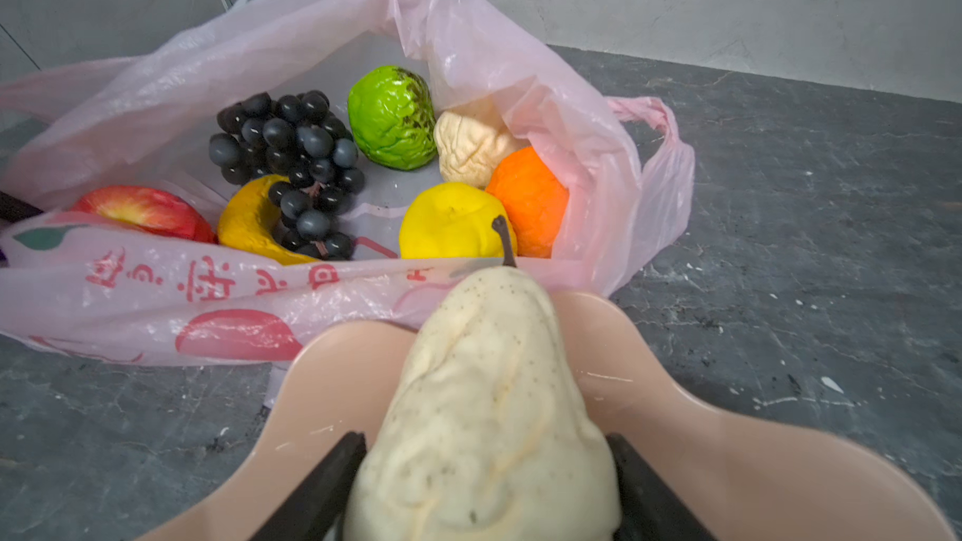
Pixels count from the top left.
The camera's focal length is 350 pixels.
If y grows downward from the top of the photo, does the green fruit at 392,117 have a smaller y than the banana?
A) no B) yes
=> B)
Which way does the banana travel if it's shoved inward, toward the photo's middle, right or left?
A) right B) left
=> A)
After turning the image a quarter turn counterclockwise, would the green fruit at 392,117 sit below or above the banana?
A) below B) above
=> B)
